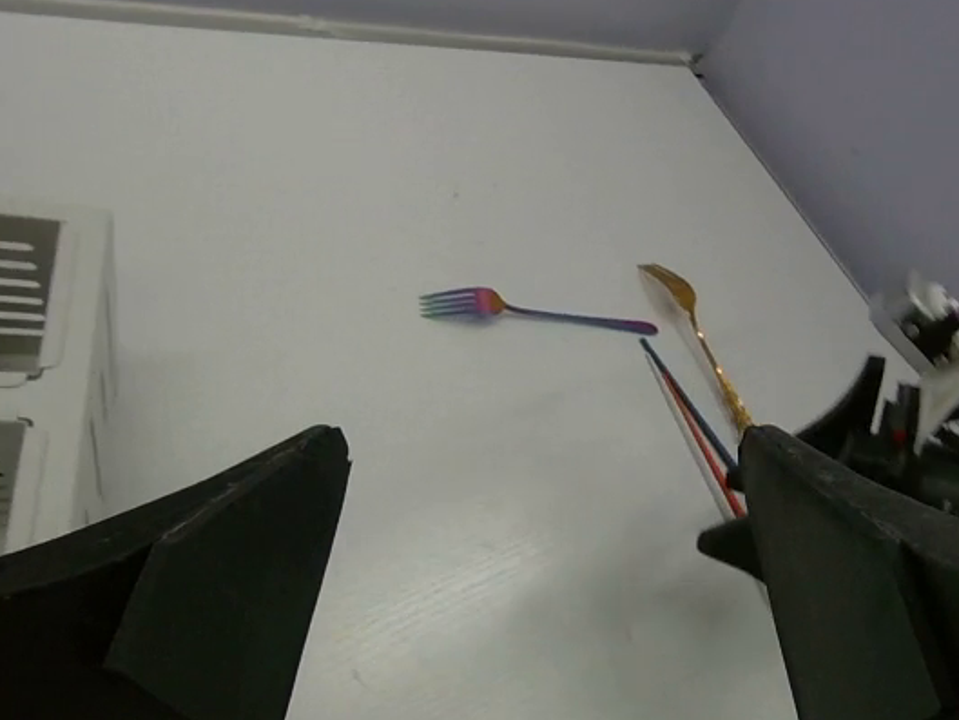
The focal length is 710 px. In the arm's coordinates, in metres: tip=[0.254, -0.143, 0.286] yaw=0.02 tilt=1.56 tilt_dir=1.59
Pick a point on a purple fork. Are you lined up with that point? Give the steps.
Purple fork: pixel (474, 303)
Where the gripper would land if lowered vertically: (312, 711)
Offset right in the image ≈ 0.054 m
Offset up in the image ≈ 0.275 m
Image right, in the arm's axes = (cos(yaw), sin(yaw)) = (cos(0.02), sin(0.02)) = (1.000, 0.020)
Image up, in the arm's axes = (-sin(yaw), cos(yaw)) = (-0.020, 1.000)
Move = offset right × image right + offset up × image up = 0.054 × (1.000, 0.020) + 0.275 × (-0.020, 1.000) = (0.049, 0.276) m
Goal = tip + move = (0.254, -0.143) + (0.049, 0.276) = (0.303, 0.133) m
Length of the move = √(0.049² + 0.276²) = 0.280 m
Lined up (within 0.02 m)? 0.280 ≥ 0.02, so no
